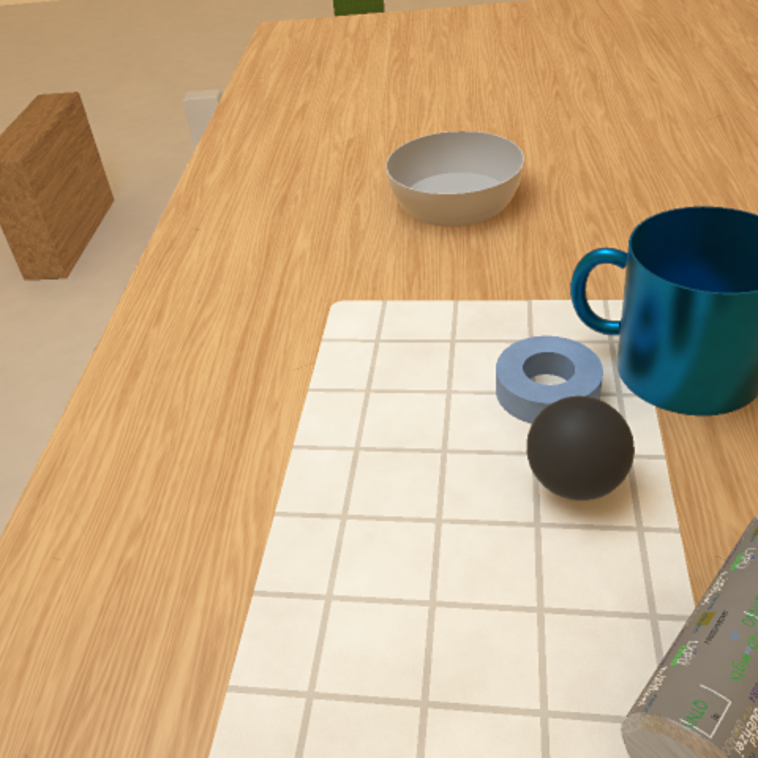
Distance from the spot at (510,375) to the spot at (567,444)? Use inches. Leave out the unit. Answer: 4
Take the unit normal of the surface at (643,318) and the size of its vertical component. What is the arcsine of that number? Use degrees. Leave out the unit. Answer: 2
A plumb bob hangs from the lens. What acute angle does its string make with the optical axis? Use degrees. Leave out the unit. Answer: 49
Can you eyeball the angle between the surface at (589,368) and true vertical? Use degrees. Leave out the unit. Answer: 90
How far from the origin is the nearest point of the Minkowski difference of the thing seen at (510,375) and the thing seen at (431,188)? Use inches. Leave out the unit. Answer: 7
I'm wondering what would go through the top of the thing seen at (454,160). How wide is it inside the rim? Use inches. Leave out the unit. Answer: 5
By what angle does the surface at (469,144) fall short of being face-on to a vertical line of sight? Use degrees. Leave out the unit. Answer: 79
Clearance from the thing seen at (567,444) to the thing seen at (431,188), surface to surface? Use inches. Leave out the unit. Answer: 10
